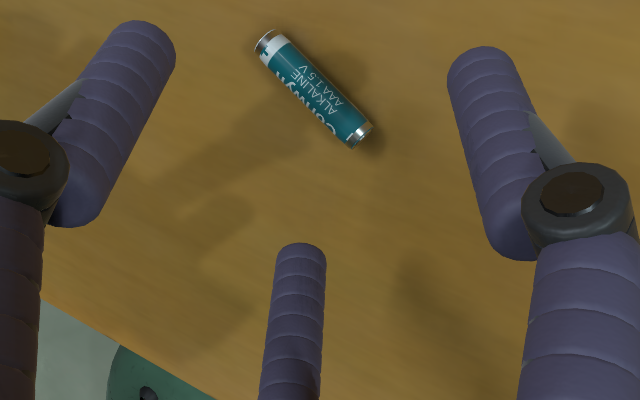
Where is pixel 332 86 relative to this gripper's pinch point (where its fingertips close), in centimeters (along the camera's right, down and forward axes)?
(0.7, -2.7, 5.0)

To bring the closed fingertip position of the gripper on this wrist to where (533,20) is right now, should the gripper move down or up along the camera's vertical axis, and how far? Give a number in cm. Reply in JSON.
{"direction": "up", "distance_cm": 3.8}

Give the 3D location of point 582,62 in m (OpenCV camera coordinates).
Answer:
(0.067, -0.035, 0.150)

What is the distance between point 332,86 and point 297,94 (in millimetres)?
11

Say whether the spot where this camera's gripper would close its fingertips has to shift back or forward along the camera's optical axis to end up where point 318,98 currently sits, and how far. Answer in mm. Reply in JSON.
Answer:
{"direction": "forward", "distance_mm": 48}

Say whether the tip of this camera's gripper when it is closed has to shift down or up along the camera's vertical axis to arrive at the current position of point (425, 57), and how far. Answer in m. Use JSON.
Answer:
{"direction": "up", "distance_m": 0.033}

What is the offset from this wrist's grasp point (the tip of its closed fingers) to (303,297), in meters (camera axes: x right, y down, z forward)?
(-0.001, 0.032, 0.016)

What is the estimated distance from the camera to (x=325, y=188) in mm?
201

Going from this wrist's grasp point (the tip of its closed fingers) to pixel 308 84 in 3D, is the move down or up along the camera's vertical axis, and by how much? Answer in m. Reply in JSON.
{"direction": "up", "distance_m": 0.027}

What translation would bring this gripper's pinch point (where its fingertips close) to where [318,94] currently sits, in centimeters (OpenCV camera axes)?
(0.3, -2.4, 4.8)

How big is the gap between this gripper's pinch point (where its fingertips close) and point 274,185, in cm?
8.2

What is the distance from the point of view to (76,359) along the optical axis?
1125 millimetres

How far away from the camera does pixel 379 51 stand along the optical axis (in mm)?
174

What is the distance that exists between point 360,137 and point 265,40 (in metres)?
0.041

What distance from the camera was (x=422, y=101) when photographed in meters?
0.174

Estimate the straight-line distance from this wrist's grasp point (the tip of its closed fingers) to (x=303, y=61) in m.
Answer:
0.060

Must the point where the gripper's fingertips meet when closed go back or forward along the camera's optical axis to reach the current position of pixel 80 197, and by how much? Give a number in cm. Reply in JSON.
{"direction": "back", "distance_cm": 4.3}

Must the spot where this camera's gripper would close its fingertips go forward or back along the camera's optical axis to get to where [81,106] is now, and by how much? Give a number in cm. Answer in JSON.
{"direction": "back", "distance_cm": 3.6}

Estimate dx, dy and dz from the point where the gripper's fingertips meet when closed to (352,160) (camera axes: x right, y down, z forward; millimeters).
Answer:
(14, -5, 62)
